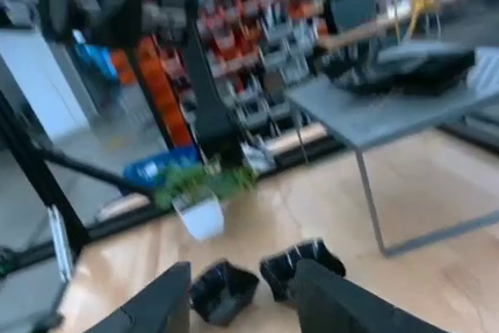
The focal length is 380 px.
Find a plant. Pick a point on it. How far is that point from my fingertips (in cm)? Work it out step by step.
Where the fingertips would meet: at (240, 275), depth ≈ 10.9 cm
Plant: at (193, 181), depth ≈ 58.8 cm
Forward = object depth - fingertip depth = 58.8 - 10.9 = 47.9 cm
Right of the fingertips ≈ -2.7 cm
Down from the fingertips ≈ -6.5 cm
Straight-line distance = √(forward² + right² + down²) = √(47.9² + (-2.7)² + (-6.5)²) = 48.4 cm
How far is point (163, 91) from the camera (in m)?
2.42
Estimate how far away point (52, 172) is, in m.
0.71
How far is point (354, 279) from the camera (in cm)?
43.1
